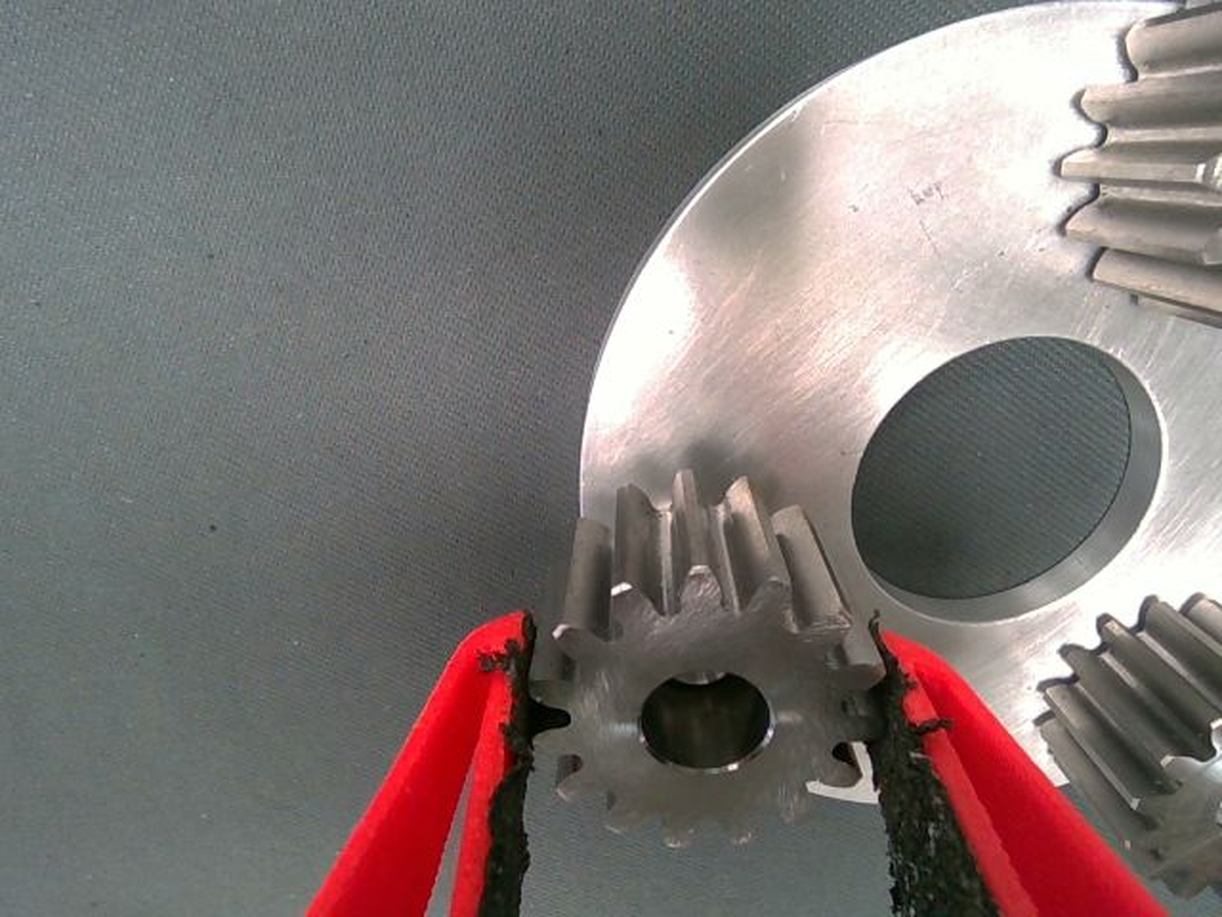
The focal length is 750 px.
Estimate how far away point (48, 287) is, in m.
0.115
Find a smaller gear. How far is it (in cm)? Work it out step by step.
Location: (697, 698)
Endpoints: (664, 832), (761, 510)
Size in the image = √((761 − 664)² + (832 − 510)²) = 336 px
Physical size ≈ 4.1 cm
Distance = focal length × physical size / size in the image = 750 × 4.1 / 336 = 9.2 cm
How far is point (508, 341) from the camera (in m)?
0.121
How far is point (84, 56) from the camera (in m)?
0.103
